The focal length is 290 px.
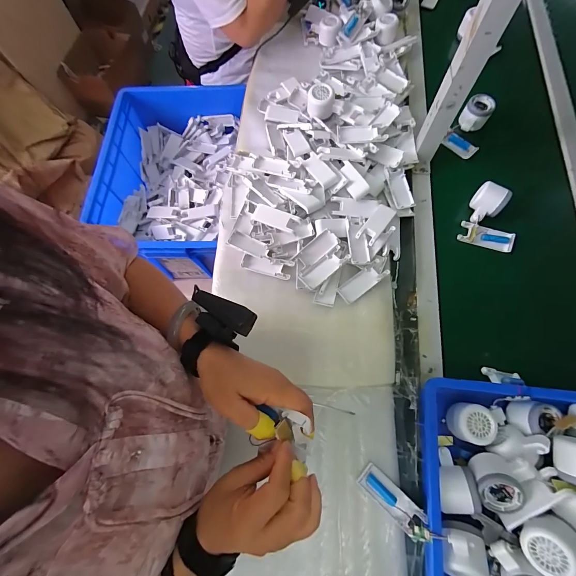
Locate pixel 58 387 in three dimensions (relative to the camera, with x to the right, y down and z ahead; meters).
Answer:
(-0.163, 0.071, 0.208)

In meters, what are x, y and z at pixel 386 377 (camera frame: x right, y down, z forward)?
(0.174, 0.159, 0.519)

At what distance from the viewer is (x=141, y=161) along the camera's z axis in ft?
3.05

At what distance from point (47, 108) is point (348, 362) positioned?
1799mm

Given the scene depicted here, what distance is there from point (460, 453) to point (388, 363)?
0.17 metres

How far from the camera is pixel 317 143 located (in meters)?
0.62

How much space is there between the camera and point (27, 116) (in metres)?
1.32

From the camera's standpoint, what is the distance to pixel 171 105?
88.2cm

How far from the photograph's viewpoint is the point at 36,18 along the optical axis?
1.21m

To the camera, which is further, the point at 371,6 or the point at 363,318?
the point at 371,6

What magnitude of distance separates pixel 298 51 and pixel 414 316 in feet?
2.52

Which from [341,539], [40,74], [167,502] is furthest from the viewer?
[40,74]

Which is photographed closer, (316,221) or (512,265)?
(316,221)

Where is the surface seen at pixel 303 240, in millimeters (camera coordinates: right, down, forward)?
(32, -97, 592)

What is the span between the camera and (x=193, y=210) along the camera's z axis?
79.1 centimetres

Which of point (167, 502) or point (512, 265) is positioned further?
point (512, 265)

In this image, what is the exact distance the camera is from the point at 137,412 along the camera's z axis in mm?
254

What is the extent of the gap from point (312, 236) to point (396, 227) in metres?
0.17

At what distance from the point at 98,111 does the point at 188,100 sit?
1154mm

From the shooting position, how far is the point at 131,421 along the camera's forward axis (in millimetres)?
248

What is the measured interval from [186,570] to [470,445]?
17.13 inches

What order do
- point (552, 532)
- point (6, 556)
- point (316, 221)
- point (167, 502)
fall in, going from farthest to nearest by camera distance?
point (316, 221) > point (552, 532) > point (167, 502) > point (6, 556)

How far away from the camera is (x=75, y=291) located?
0.23 m
